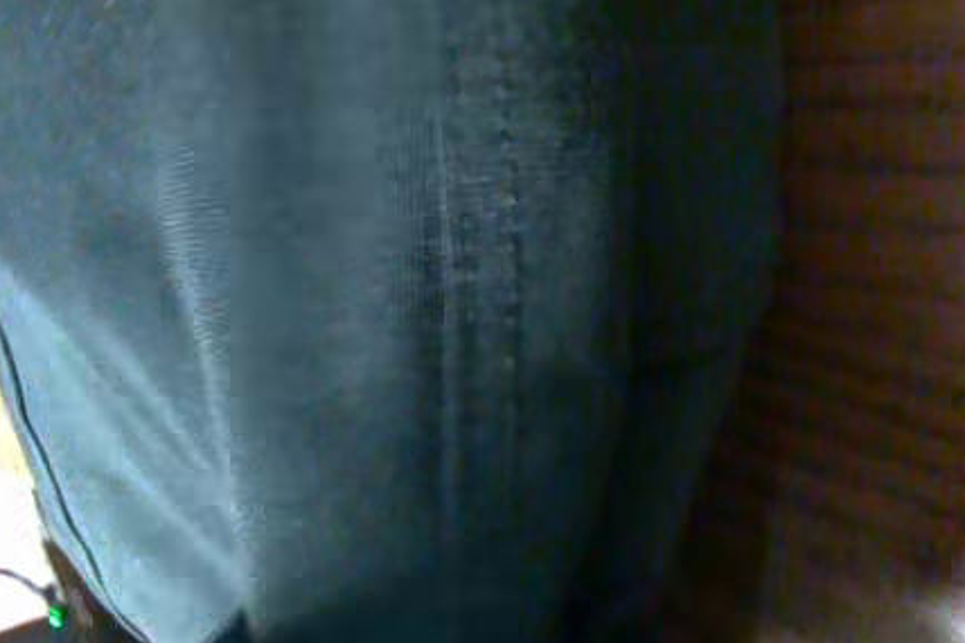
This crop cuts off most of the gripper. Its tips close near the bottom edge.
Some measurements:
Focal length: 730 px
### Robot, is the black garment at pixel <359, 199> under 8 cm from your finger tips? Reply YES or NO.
YES

